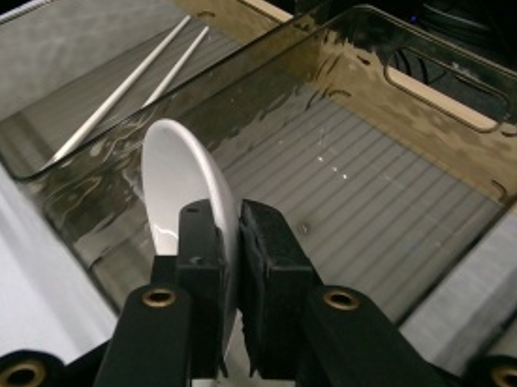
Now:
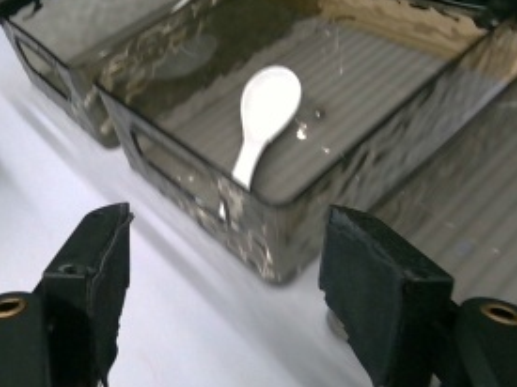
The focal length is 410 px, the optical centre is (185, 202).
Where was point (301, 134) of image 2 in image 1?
hidden
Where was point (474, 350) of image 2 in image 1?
on the gripper
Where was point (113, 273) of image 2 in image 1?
on the gripper
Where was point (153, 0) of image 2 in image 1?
[127, 38]
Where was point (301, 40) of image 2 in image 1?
[289, 116]
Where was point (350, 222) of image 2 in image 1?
on the gripper
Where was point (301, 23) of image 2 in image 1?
[291, 95]
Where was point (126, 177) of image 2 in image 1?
[83, 285]
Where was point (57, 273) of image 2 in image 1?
on the gripper
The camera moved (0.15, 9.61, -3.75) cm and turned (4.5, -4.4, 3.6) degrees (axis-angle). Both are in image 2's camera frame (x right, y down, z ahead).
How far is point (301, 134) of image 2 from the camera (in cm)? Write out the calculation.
In image 1: hidden, so can't triangulate
Estimated depth ≈ 29.5 cm
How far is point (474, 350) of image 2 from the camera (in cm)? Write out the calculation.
In image 1: it moves with the camera, so can't triangulate
Estimated depth ≈ 5.8 cm
